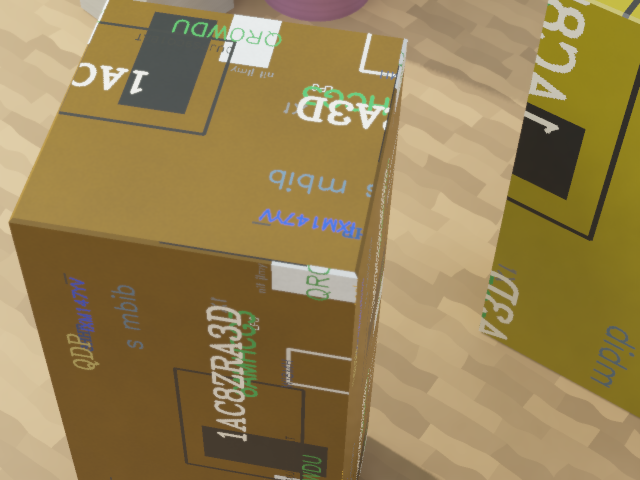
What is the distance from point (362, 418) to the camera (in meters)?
0.385

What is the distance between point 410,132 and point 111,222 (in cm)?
29.4

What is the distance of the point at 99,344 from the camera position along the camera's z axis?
29.3 centimetres

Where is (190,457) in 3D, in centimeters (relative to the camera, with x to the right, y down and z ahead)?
(-3.4, 5.7, 32.8)

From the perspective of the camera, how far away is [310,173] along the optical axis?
0.892 ft

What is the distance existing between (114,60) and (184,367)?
7.4 centimetres

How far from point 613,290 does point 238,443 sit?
0.157 metres

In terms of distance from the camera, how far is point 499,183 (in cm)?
52.4

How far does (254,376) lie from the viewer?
0.292 m

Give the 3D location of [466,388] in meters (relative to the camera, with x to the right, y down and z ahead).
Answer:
(0.054, 0.055, 0.461)

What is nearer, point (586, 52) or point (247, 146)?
point (247, 146)

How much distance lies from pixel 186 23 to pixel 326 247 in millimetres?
76

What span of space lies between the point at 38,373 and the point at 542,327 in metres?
0.185

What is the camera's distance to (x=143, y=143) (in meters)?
0.276

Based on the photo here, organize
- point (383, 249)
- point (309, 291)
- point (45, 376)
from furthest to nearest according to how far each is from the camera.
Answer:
point (45, 376) → point (383, 249) → point (309, 291)

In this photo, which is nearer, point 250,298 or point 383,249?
point 250,298

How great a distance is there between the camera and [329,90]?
288 mm

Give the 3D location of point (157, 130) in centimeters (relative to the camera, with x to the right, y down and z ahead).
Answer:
(-3.6, -2.4, 27.9)

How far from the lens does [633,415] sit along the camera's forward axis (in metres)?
0.455

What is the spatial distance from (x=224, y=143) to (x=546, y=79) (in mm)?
131

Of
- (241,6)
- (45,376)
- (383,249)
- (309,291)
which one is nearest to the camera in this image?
(309,291)

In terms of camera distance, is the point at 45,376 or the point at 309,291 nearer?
the point at 309,291

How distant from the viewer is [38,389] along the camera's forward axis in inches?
17.97
